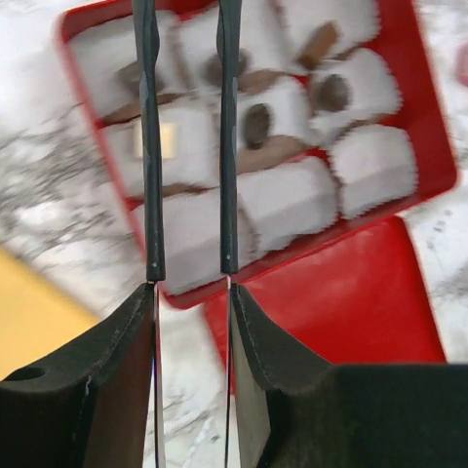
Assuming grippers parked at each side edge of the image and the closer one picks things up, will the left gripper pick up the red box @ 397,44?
no

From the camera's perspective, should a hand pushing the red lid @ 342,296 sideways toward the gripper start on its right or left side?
right

